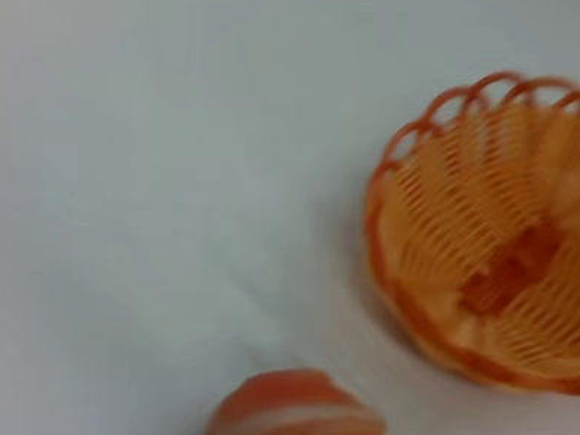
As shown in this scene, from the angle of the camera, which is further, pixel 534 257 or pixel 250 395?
pixel 534 257

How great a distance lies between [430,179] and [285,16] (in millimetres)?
125

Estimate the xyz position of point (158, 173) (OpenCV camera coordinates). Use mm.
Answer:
(-49, -17, 338)

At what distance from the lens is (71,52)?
1.203 ft

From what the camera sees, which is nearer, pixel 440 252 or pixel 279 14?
pixel 440 252

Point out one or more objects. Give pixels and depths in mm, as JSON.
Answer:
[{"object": "basket", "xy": [548, 233], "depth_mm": 375}]

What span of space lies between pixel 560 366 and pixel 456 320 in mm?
38

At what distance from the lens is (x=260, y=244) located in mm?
332

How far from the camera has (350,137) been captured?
38.7cm

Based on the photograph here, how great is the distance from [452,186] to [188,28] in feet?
0.446

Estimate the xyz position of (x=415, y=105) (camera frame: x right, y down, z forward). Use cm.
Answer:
(5.7, -5.1, 41.7)

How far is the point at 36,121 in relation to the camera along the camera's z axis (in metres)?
0.336

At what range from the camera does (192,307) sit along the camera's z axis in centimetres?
30.3

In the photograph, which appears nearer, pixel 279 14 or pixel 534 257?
pixel 534 257

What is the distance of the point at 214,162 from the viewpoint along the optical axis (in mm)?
352

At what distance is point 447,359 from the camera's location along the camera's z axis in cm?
29.6

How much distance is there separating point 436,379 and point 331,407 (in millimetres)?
75

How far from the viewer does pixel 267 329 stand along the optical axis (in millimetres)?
307
